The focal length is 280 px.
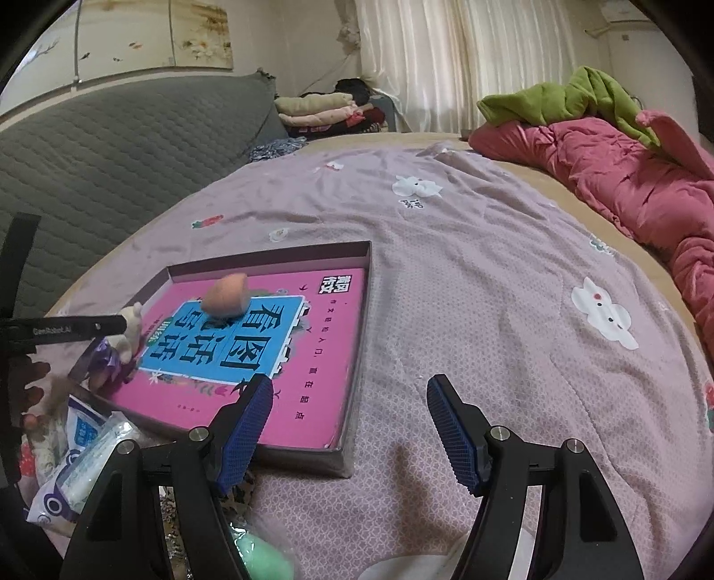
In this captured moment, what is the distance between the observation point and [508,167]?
63.7 centimetres

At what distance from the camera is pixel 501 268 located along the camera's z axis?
255mm

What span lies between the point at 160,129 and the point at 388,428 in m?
1.125

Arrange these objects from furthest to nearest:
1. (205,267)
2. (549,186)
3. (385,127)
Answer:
(385,127)
(549,186)
(205,267)

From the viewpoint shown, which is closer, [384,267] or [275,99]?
[384,267]

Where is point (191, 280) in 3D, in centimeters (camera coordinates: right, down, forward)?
(-22.7, -3.6, 34.2)

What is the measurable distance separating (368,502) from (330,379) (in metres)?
0.087

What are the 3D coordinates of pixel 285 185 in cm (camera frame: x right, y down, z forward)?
(-15.5, -28.0, 58.7)

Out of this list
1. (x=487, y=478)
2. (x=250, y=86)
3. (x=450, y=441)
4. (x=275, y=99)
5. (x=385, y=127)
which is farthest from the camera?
(x=385, y=127)

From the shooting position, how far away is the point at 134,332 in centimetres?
21.8

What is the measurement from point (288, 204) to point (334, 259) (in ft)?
0.808

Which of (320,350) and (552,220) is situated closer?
(320,350)

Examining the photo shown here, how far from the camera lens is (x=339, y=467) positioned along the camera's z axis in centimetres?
12.4

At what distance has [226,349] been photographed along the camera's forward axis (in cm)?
22.2

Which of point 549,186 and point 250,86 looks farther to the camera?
point 250,86

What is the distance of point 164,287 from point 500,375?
0.414 metres

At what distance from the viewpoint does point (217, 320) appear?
0.258 meters

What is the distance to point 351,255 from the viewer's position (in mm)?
299

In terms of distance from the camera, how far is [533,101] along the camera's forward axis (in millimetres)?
533

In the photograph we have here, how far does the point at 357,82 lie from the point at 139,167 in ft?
7.329

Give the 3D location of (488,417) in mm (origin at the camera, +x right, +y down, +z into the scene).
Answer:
(85, 70, 147)

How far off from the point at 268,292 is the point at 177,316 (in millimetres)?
119

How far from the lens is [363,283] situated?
0.894ft
